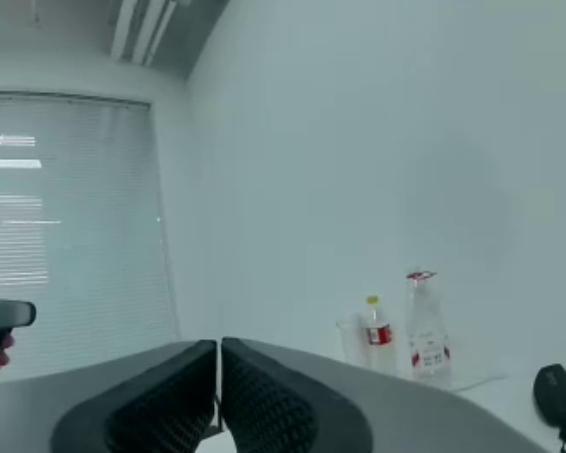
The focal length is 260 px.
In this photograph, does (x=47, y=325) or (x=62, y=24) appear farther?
(x=62, y=24)

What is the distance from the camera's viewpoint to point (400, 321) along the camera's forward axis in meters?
0.670

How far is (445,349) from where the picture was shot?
550 mm

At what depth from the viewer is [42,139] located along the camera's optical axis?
1046 millimetres

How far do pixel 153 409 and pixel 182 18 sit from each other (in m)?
2.387

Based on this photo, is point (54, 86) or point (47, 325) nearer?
point (47, 325)

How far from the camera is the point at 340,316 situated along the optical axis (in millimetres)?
812

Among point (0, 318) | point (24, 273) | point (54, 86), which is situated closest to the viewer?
point (0, 318)

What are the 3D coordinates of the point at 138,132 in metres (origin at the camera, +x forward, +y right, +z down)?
(1.437, -0.921, -0.612)

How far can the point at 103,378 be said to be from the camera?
2.23 inches

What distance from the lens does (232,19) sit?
1.213 metres

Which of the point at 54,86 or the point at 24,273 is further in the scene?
the point at 54,86

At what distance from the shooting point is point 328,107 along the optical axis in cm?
81.4

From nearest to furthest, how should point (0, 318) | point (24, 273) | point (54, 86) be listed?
point (0, 318), point (24, 273), point (54, 86)

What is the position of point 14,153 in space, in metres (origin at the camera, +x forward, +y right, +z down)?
(0.934, -1.479, -0.405)

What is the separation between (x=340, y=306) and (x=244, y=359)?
30.59 inches

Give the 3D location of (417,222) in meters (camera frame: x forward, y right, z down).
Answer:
(0.633, 0.334, -0.008)

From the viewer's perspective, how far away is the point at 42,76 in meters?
1.058

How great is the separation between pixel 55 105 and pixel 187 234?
1.209 m

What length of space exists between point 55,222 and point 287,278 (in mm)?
1216

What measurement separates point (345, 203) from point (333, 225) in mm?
82

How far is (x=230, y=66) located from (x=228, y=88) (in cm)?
13.1

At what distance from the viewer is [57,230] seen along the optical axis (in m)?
1.031
